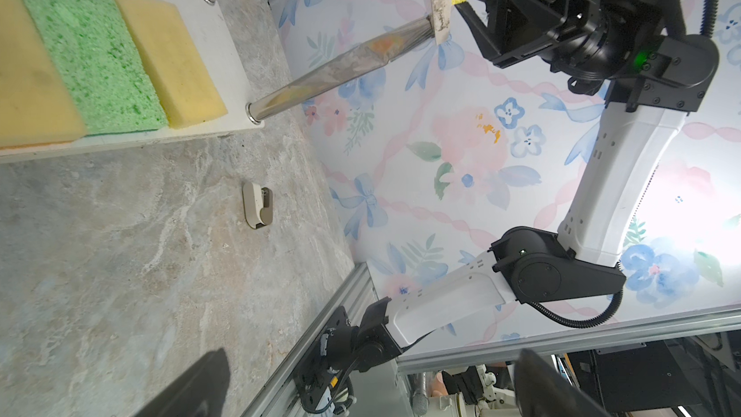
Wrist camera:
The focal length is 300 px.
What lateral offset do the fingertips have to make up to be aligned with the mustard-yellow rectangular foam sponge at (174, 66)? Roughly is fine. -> Left 196 mm
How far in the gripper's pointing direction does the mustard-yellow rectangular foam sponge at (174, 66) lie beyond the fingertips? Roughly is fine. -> 256 mm
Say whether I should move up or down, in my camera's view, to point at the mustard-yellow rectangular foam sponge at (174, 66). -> Up
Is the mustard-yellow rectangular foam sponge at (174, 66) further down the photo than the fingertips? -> No
